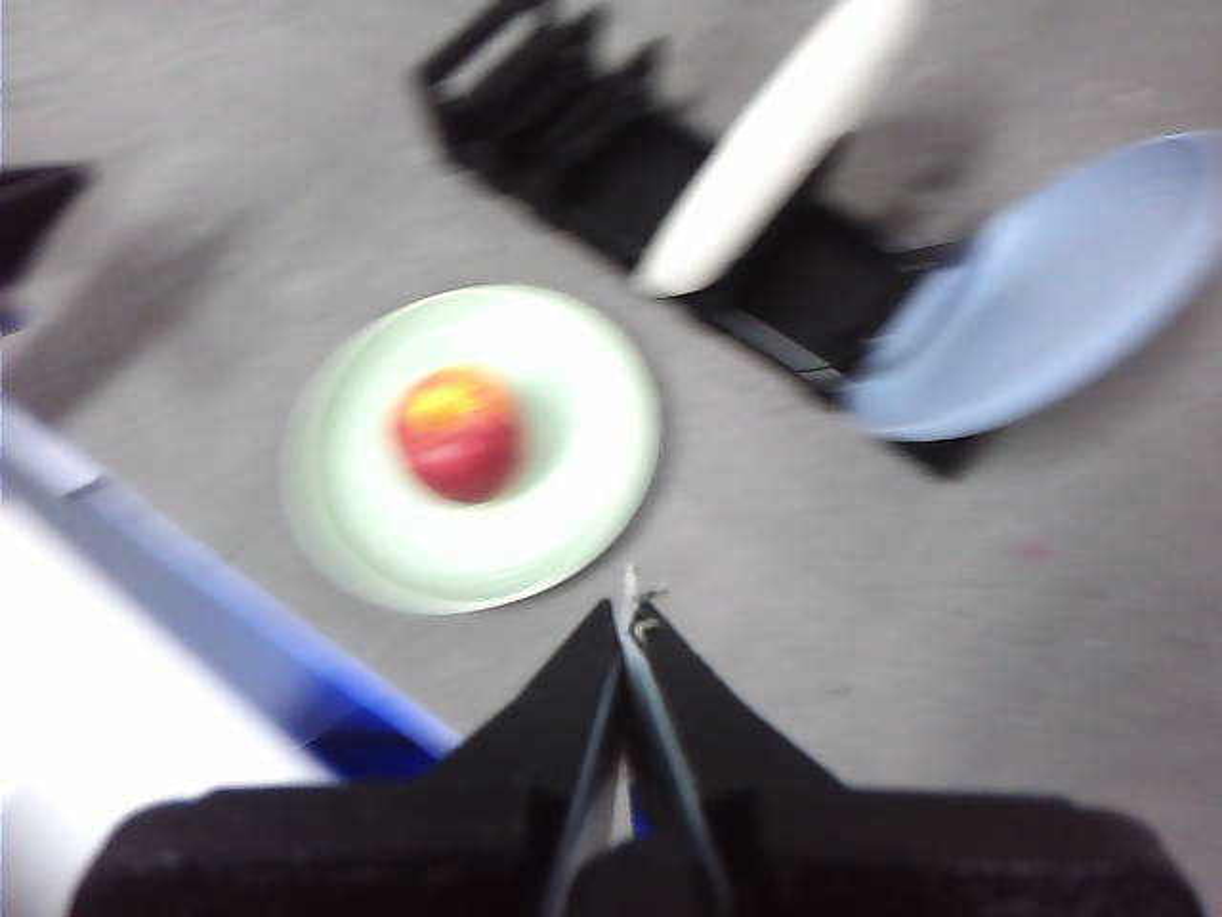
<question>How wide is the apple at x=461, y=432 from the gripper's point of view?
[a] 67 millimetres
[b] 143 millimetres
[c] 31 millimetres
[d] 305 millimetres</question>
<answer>[a]</answer>
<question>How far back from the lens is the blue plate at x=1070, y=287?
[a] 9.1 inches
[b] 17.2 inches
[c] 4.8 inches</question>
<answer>[b]</answer>
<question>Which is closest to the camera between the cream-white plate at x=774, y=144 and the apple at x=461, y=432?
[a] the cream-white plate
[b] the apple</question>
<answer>[a]</answer>
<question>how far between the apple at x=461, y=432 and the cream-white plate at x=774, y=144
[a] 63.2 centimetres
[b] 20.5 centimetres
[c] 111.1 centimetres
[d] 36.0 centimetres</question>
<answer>[b]</answer>
